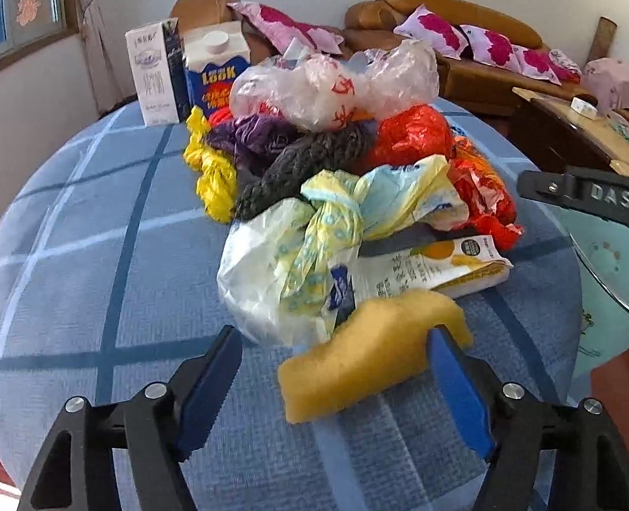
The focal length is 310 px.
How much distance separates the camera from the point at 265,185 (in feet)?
0.521

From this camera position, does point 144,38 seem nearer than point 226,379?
No

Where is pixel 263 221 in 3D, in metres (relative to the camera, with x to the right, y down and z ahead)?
(-0.022, -0.015, 0.133)

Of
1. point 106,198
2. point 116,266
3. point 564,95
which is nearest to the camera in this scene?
point 116,266

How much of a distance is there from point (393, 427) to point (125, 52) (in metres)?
2.726

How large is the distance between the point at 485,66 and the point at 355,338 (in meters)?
2.334

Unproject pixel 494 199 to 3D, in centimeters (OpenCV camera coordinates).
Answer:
(10.6, -3.3, 15.7)

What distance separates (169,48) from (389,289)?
0.335 metres

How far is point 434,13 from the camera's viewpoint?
1.670 meters

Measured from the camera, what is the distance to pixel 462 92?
5.278 ft

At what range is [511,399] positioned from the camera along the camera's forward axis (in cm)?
6.2

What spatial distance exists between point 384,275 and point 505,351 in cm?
7.6

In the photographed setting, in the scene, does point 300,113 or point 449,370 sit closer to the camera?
point 449,370

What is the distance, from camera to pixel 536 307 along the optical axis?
0.138m

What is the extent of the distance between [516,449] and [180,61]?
0.408m

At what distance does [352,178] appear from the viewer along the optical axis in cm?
14.4

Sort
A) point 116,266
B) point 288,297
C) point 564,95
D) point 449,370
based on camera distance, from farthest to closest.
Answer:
1. point 564,95
2. point 116,266
3. point 288,297
4. point 449,370

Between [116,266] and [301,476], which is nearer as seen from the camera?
[301,476]

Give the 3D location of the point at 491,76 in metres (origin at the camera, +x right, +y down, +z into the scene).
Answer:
(1.149, -1.187, 1.523)

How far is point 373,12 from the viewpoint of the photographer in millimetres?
1688

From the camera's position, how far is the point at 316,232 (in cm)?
13.0

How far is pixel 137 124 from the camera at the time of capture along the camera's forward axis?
12.77 inches
